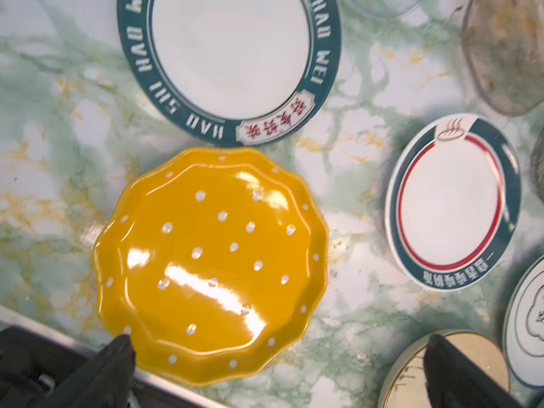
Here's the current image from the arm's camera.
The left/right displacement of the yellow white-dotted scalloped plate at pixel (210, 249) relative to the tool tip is 0.06 m left.
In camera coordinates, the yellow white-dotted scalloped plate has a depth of 0.27 m.
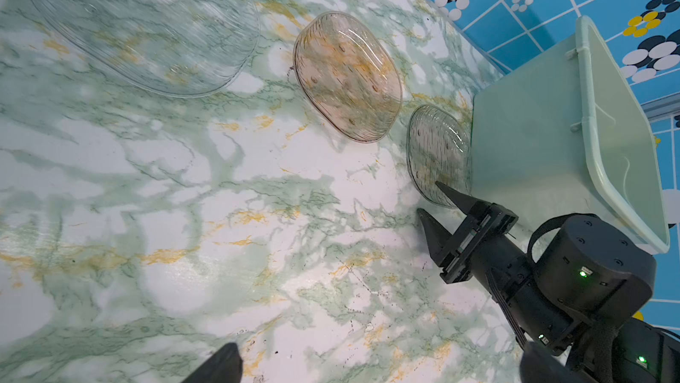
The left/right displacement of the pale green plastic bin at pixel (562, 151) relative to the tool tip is 0.24 m right.
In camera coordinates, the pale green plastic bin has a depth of 0.37 m.
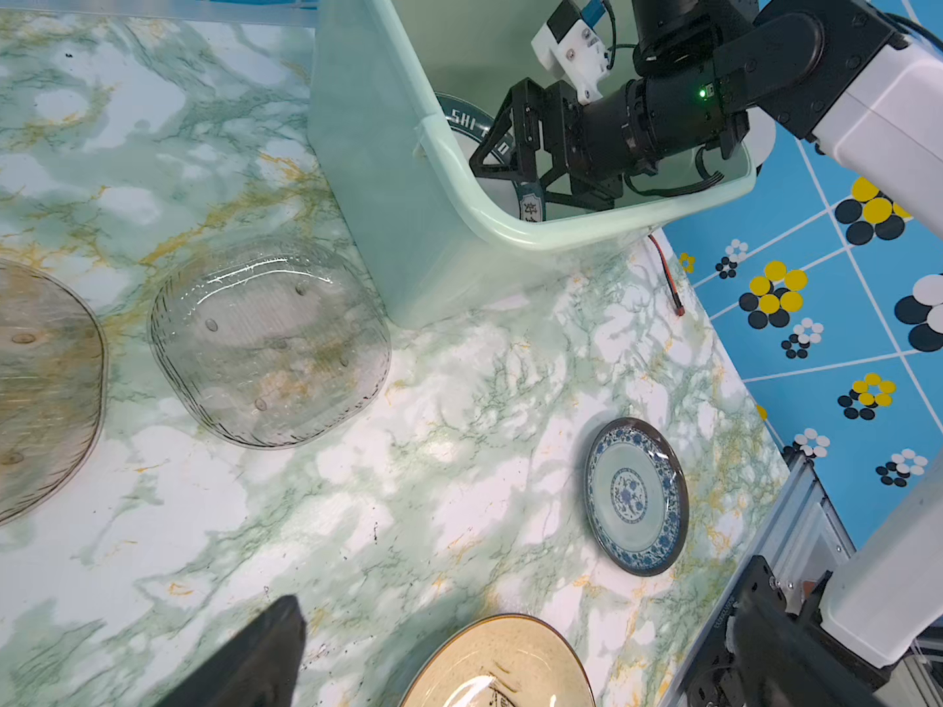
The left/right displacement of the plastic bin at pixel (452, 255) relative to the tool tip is 0.04 m left.
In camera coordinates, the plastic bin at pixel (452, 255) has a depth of 0.28 m.
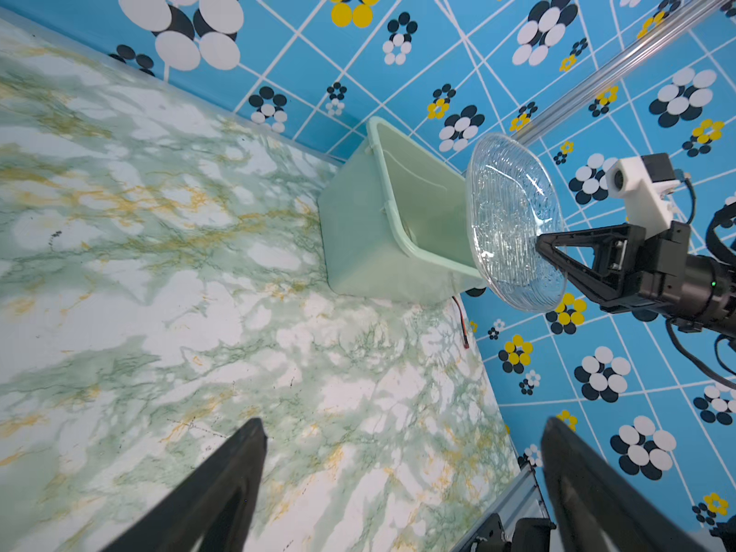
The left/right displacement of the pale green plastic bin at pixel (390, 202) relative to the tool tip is 0.01 m left.
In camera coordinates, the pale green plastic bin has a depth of 0.44 m.
